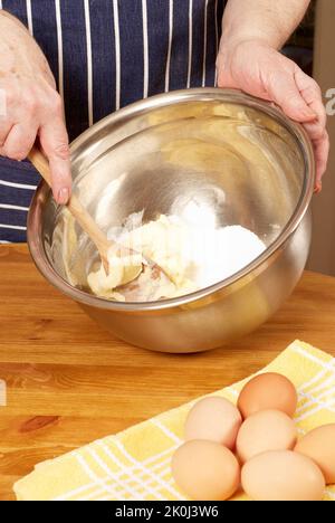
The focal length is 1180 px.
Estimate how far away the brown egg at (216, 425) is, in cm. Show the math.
Edge pixels: (187, 415), (240, 426)
True size: about 4.2 cm
Size in the image = sqrt((240 - 187)^2 + (426 - 415)^2) = 54 px
Depth = focal length * true size / size in the image = 1180 * 4.2 / 54 = 91.8 cm
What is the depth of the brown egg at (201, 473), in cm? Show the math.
Edge pixels: (171, 469), (240, 469)
True size: about 5.1 cm
Size in the image = 240 - 171 = 69 px
Depth = focal length * true size / size in the image = 1180 * 5.1 / 69 = 87.2 cm
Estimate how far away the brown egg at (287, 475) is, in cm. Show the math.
Edge pixels: (240, 476), (323, 476)
True size: about 6.0 cm
Size in the image = 323 - 240 = 83 px
Depth = focal length * true size / size in the image = 1180 * 6.0 / 83 = 85.3 cm
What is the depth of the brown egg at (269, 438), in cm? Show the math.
Edge pixels: (235, 445), (295, 426)
True size: about 4.8 cm
Size in the image = sqrt((295 - 235)^2 + (445 - 426)^2) = 63 px
Depth = focal length * true size / size in the image = 1180 * 4.8 / 63 = 89.9 cm
